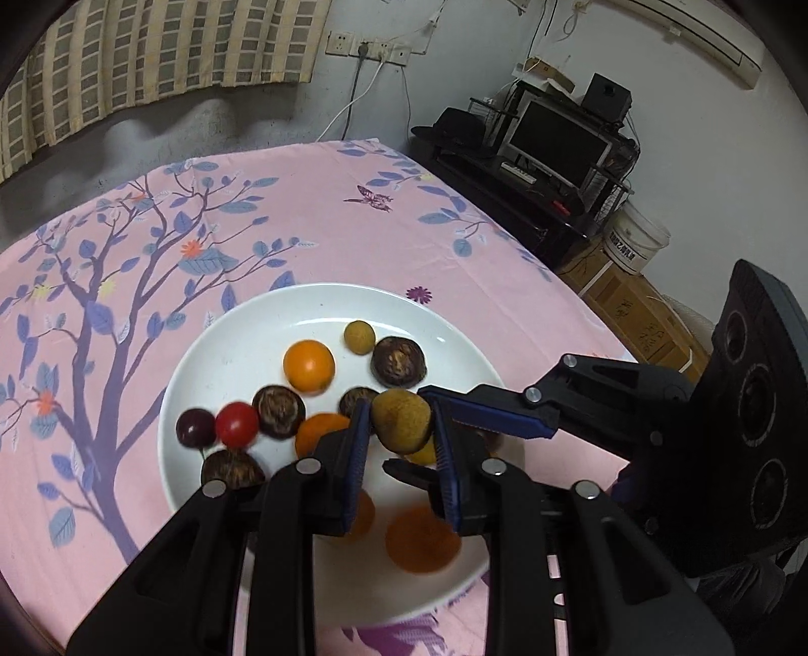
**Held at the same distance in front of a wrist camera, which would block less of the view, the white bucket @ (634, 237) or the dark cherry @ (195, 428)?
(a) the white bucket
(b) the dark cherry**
b

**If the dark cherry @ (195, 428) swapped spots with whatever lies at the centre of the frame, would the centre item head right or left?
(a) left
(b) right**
a

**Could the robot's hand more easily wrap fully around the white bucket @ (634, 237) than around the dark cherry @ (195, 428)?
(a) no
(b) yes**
a

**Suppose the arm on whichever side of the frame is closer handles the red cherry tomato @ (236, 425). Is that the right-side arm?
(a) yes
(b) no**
b

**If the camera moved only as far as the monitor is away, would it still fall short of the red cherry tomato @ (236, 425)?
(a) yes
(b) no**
b

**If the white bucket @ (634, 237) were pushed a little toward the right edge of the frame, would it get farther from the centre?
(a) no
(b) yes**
b

